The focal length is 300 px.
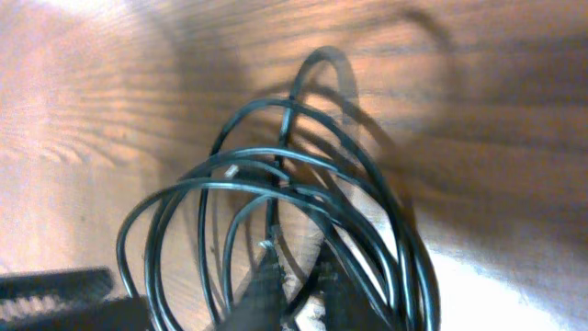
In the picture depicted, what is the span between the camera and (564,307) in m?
0.094

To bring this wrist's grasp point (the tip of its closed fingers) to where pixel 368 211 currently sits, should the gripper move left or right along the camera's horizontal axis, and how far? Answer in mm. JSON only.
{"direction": "right", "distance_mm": 34}

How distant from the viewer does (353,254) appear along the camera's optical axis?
13.1 cm

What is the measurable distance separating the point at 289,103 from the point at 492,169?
0.091 metres

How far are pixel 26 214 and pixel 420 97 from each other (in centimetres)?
54.2

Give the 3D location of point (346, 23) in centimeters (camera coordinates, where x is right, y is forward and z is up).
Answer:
(2.5, 13.4, 6.4)

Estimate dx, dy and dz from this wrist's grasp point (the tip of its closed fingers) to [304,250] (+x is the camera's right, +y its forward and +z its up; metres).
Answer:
(0.007, 0.054, -0.008)

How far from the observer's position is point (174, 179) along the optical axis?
214mm

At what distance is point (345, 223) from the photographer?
0.423 feet

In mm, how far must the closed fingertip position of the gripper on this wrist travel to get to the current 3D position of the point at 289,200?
48

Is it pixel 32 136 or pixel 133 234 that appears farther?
pixel 32 136

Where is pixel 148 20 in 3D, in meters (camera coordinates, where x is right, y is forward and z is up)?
(-0.111, 0.230, 0.112)

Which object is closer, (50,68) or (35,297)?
(35,297)

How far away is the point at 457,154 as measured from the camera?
0.110 metres

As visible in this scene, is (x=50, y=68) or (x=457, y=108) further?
(x=50, y=68)

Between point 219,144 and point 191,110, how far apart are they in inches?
1.51

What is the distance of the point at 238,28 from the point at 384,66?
3.68 inches

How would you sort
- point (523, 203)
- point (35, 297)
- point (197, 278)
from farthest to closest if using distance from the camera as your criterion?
point (197, 278), point (35, 297), point (523, 203)

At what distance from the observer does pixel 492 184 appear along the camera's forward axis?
10.4 centimetres

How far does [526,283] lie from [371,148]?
0.233ft

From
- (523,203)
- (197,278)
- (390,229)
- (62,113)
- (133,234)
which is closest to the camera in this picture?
(523,203)

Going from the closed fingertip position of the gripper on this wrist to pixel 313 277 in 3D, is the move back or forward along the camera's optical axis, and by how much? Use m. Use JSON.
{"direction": "forward", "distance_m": 0.050}

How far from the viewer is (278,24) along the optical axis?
0.513 ft

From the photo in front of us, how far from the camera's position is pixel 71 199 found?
0.328 metres

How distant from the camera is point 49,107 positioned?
1.190ft

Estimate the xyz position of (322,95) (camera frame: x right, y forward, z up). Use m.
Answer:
(0.015, 0.142, 0.033)

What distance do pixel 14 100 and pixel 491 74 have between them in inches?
23.88
